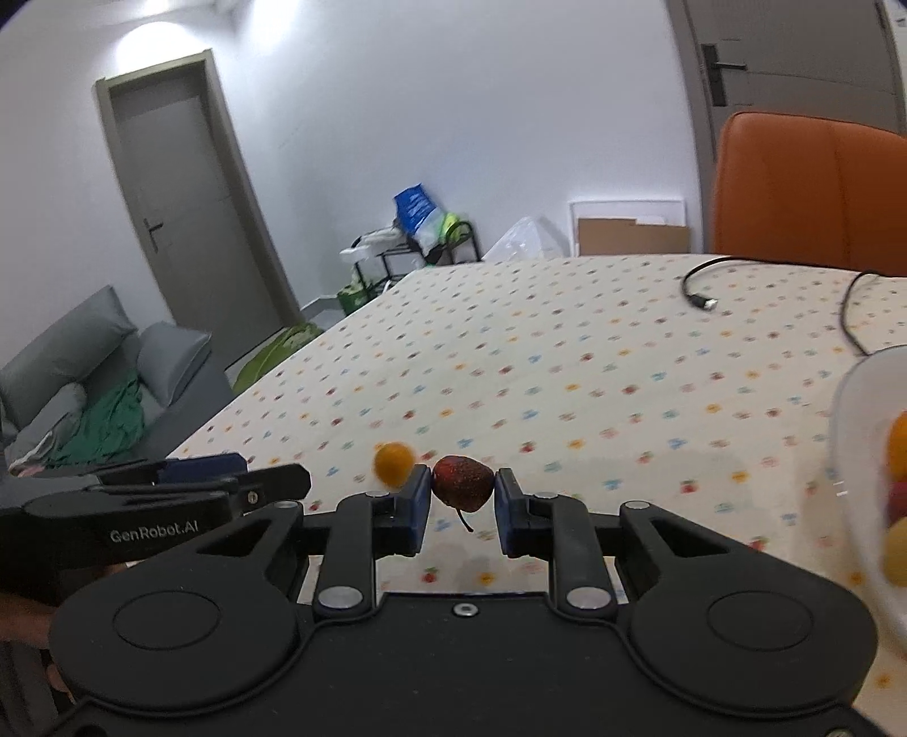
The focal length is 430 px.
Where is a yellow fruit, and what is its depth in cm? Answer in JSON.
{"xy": [395, 459], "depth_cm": 21.7}
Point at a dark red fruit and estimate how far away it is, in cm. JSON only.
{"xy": [461, 482], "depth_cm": 13.2}
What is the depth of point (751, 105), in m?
0.959
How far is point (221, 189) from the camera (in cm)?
219.6
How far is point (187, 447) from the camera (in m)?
0.314
